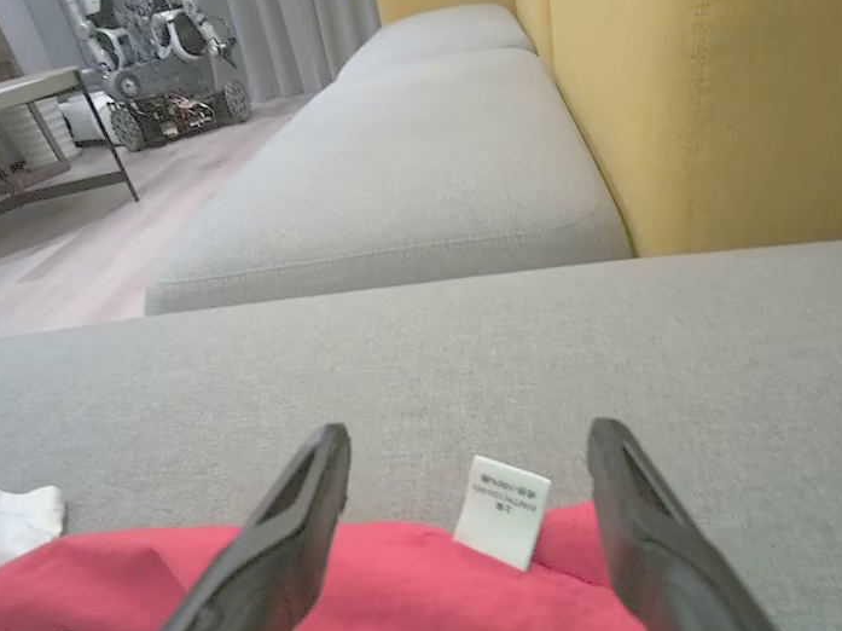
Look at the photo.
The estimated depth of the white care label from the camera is 192 mm.
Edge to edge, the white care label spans 26 mm.
